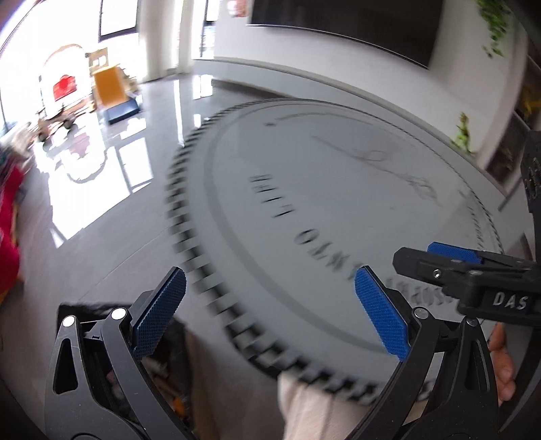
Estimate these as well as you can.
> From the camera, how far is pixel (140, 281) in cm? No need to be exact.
Approx. 55 cm.
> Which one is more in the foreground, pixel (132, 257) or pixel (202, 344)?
Pixel (202, 344).
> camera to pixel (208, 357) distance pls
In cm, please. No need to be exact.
Approx. 43 cm.
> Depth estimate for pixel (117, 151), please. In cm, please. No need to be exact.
Approx. 102 cm.
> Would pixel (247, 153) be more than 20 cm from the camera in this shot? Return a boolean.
True
